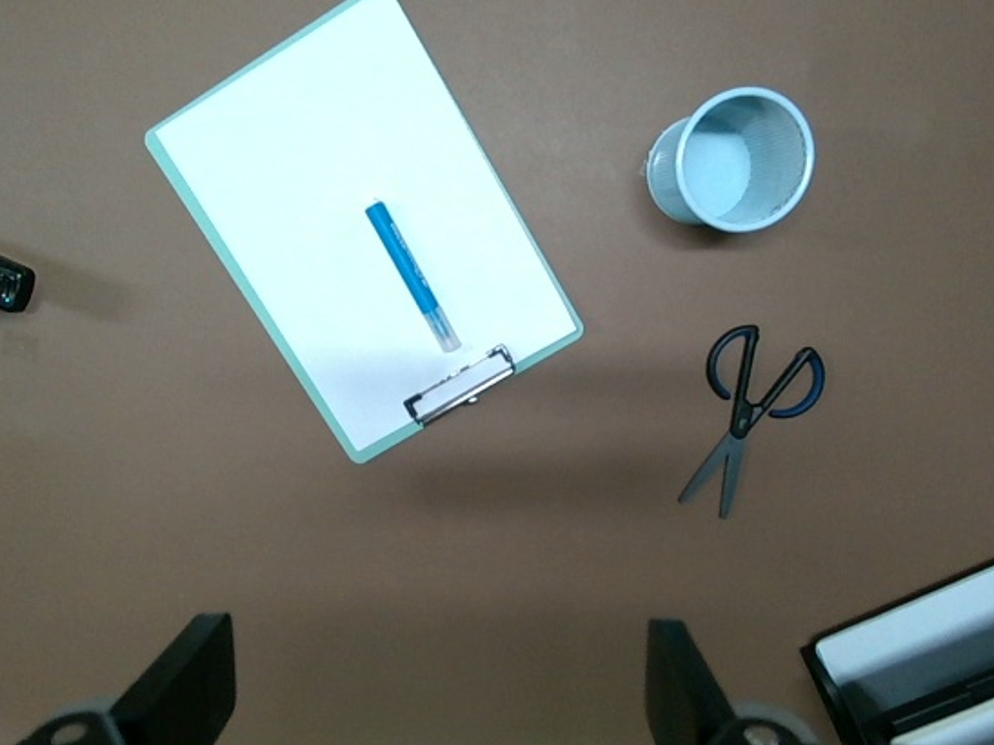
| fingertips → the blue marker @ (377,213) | 0.43 m. |
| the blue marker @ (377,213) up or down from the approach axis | Up. |
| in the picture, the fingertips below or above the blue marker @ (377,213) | Below. |
